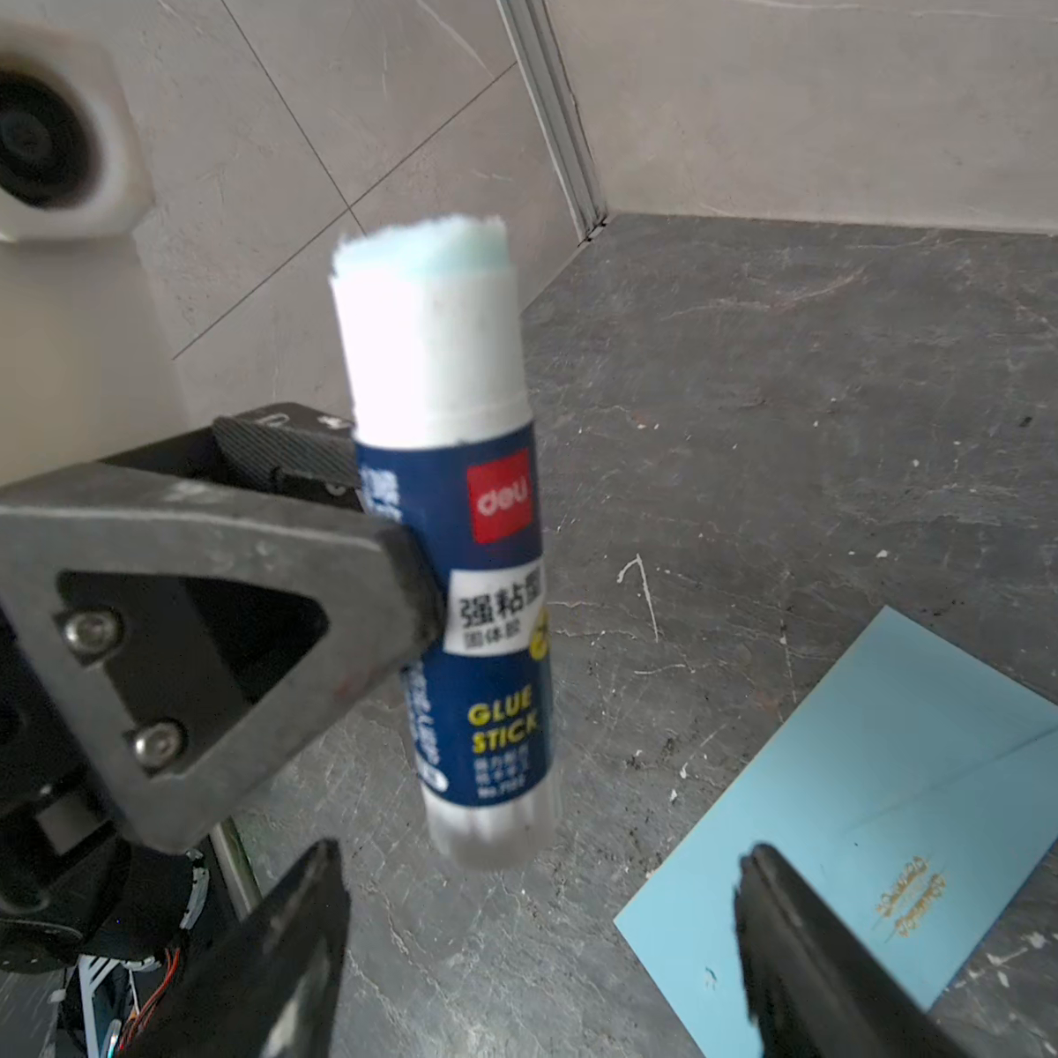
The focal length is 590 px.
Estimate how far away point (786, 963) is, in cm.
7.4
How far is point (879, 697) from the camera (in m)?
0.312
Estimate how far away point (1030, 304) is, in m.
0.414
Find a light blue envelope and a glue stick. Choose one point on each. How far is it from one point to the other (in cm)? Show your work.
Light blue envelope: pixel (924, 777), depth ~ 28.4 cm
Glue stick: pixel (424, 284), depth ~ 6.8 cm
Difference in the image plane ~ 24.0 cm
Depth difference = 28.4 - 6.8 = 21.6 cm
Straight-line distance = sqrt(difference in the image plane**2 + depth difference**2) = sqrt(24.0**2 + 21.6**2) = 32.3 cm
